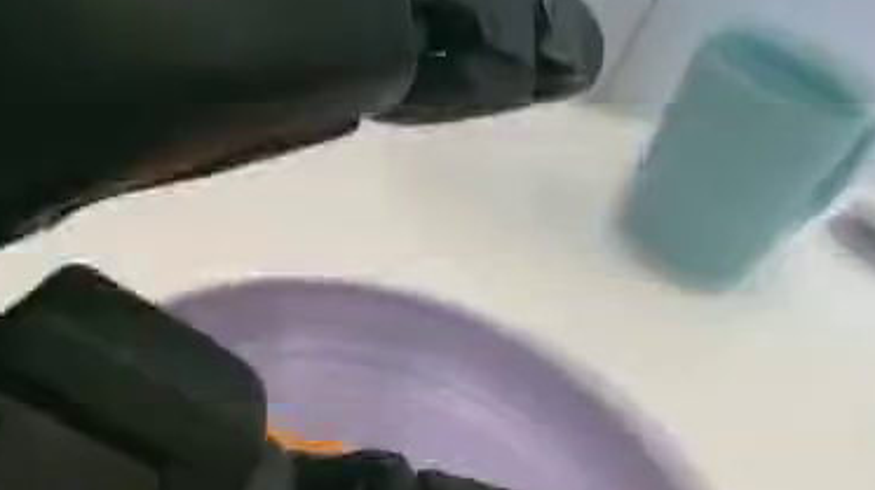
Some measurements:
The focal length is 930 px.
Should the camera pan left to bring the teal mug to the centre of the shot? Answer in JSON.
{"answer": "no"}
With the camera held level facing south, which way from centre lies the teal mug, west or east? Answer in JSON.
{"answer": "west"}
